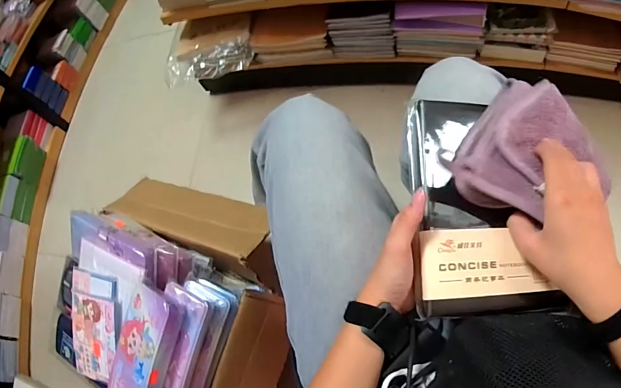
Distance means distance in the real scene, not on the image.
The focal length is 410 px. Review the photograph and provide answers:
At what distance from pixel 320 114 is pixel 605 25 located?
72.0 centimetres

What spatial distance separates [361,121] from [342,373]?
0.613 metres

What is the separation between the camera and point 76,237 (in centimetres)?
65.2

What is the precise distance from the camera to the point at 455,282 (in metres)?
0.337

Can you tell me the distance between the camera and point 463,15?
735 mm

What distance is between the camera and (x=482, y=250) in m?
0.339

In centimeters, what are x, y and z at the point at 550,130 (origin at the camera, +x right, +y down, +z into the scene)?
(22.4, -6.6, 33.7)

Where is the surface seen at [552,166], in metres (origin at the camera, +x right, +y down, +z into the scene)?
(0.199, -0.027, 0.296)

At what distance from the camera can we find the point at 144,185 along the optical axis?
34.45 inches

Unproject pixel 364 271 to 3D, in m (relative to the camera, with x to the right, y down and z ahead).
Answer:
(0.054, 0.078, 0.403)

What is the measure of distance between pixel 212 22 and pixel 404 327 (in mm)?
861

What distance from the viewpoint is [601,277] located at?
0.252 meters

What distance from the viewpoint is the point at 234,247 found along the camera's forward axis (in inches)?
26.80

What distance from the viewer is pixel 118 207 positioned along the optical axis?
782mm

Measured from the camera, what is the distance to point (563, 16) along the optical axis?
2.318ft

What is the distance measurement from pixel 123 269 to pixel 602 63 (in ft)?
3.486

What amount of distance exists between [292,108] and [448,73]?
185 millimetres

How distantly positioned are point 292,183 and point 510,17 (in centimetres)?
65.7
